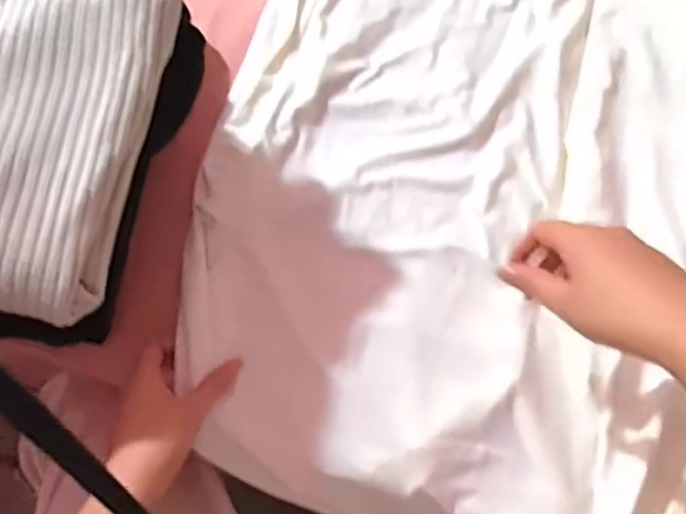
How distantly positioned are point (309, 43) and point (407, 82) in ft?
0.32

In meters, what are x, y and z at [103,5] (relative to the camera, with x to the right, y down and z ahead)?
(-0.159, -0.167, 0.419)

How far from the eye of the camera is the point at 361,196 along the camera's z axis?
55.8 cm

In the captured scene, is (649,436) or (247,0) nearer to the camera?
(649,436)

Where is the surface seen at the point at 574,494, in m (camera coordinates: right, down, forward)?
(0.165, 0.168, 0.497)

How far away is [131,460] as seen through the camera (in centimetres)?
40.7

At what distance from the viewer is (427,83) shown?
603 mm

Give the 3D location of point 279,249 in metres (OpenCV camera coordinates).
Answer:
(-0.052, -0.008, 0.533)

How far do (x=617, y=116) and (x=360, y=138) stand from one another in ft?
0.77

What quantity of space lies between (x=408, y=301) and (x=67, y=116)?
28.7cm

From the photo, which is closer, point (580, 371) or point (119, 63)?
point (119, 63)

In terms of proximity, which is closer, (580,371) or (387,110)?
(580,371)

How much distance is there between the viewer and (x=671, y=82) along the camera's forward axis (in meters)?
0.61

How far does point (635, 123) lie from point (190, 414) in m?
0.45

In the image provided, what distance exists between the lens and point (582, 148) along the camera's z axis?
1.919 feet

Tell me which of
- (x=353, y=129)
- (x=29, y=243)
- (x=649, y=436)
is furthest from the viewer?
(x=353, y=129)

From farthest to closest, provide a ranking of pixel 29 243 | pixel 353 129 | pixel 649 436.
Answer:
1. pixel 353 129
2. pixel 649 436
3. pixel 29 243

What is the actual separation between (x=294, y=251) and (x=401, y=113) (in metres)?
0.16

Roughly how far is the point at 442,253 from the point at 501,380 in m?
0.11

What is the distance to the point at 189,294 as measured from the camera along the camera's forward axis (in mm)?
500

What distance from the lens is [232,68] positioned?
0.60 m

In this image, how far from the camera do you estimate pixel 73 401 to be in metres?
0.56

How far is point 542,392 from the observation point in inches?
20.36
